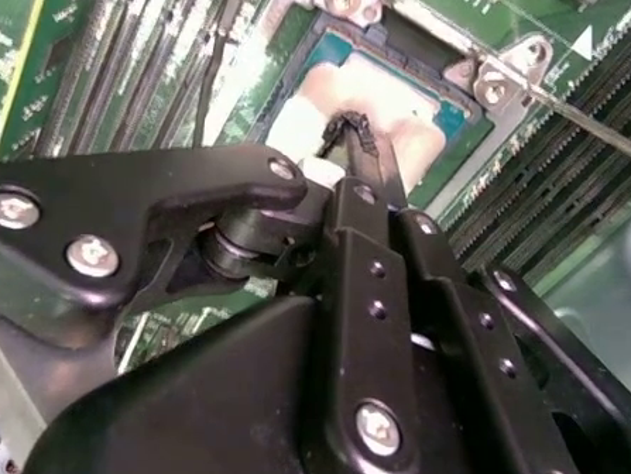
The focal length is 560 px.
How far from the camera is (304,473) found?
0.212 feet

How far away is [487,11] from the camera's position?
138mm

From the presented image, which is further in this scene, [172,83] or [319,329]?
[172,83]

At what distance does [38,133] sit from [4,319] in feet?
0.322

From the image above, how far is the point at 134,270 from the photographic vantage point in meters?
0.075

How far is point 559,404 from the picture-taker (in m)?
0.108

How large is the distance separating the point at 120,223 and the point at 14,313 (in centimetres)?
1.8

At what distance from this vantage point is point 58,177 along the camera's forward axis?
0.081 meters

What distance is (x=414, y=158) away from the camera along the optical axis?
6.09 inches

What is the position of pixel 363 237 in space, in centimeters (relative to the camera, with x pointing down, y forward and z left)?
(0.0, 10.3, -0.9)

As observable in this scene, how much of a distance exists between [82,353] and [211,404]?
19 millimetres

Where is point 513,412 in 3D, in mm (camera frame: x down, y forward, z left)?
(24, 79, -27)

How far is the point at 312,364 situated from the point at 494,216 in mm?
115

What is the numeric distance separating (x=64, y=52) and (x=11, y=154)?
0.030 m

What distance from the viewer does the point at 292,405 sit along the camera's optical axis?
2.83 inches

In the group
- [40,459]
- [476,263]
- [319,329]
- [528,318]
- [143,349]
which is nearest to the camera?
[40,459]

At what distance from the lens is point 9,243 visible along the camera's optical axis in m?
0.067

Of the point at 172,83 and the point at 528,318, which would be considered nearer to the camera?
the point at 528,318

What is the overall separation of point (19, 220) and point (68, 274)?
1.0cm

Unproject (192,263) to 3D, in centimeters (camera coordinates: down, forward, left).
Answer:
(0.5, 11.3, 2.5)

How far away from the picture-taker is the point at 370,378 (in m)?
0.072

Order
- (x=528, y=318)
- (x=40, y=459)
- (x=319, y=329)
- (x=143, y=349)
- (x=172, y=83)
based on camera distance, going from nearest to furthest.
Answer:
(x=40, y=459) → (x=319, y=329) → (x=528, y=318) → (x=172, y=83) → (x=143, y=349)
